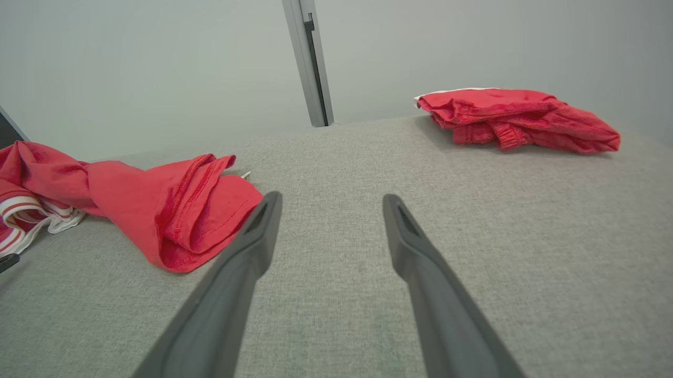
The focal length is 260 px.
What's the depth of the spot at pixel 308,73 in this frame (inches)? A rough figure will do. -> 24 in
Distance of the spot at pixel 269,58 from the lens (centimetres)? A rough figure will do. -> 60 cm
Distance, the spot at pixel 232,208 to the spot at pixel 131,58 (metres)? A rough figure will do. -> 0.67 m
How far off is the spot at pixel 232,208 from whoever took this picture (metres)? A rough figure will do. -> 0.22 m
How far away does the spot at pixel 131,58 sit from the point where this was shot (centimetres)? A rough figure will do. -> 62 cm
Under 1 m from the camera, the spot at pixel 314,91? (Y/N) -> Y
